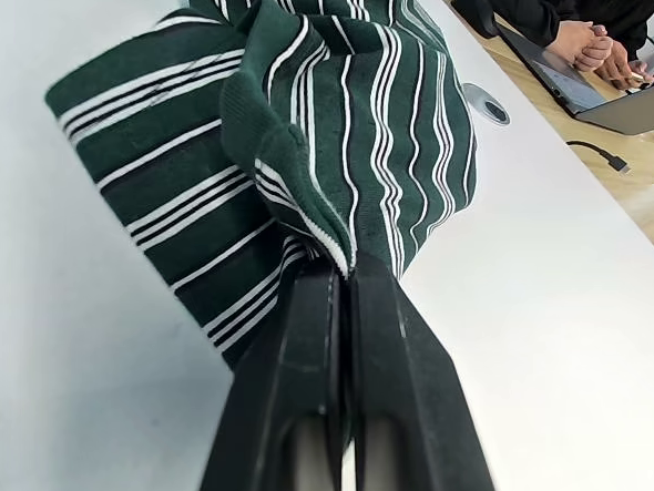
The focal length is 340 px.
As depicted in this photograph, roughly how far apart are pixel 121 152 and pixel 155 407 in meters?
0.077

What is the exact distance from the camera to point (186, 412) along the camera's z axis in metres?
0.089

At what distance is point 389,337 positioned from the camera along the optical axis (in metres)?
0.061

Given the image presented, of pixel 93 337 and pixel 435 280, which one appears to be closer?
pixel 93 337

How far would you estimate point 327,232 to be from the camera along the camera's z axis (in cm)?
8.7

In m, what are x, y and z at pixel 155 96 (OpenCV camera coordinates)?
(-0.056, -0.049, 0.114)

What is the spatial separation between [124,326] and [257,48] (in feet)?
0.359

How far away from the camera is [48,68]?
0.129 meters

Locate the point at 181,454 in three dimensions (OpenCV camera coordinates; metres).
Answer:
(-0.036, 0.052, 0.084)

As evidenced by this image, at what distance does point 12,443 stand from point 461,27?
0.570 metres

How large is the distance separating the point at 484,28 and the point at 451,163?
48.1 centimetres

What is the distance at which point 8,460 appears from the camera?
0.070 meters

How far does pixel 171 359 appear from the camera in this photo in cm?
9.3

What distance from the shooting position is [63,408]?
0.079 metres

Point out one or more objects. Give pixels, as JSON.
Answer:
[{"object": "laptop", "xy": [633, 96]}, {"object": "cable", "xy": [617, 163]}]

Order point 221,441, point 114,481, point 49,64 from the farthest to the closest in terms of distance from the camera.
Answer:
point 49,64 → point 114,481 → point 221,441

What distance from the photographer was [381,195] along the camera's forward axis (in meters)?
0.144
